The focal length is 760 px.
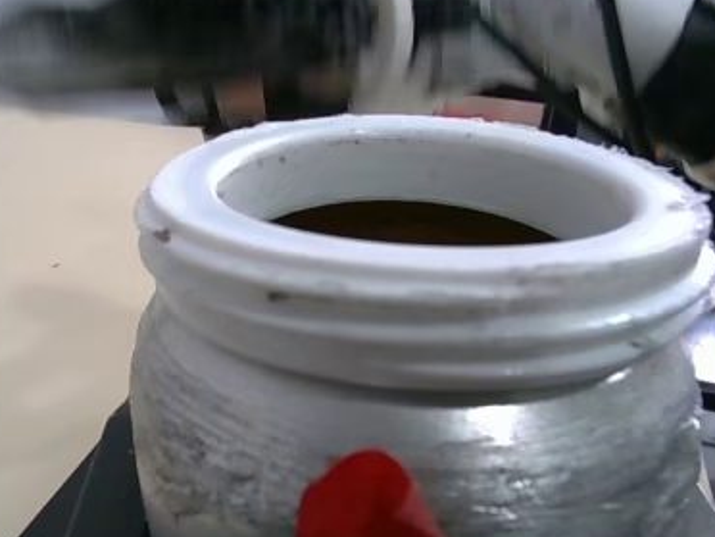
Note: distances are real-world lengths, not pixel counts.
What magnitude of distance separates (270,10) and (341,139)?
0.129m

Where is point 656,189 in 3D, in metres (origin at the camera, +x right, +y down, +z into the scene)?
(0.025, -0.007, 0.066)

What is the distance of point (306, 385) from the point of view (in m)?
0.055

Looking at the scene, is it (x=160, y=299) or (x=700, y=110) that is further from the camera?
(x=700, y=110)

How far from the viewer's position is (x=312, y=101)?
22.2 centimetres

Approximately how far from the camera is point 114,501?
0.064m

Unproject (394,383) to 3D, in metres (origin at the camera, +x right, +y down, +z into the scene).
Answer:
(0.003, 0.008, 0.054)

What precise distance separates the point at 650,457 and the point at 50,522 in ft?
0.164

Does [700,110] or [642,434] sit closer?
[642,434]

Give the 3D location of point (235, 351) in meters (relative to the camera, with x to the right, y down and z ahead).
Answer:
(-0.009, 0.006, 0.056)

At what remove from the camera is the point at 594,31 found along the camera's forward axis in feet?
0.877

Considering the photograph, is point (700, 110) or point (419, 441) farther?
point (700, 110)

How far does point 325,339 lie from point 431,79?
0.716 ft

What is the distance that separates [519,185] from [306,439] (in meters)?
0.033

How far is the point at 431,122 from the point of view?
0.249 feet

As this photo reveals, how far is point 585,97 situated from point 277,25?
0.443 ft

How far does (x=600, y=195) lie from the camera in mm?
68

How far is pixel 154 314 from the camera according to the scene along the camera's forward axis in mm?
61

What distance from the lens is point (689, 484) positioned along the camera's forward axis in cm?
6.2

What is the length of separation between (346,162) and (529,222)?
18mm

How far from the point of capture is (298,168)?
73 mm
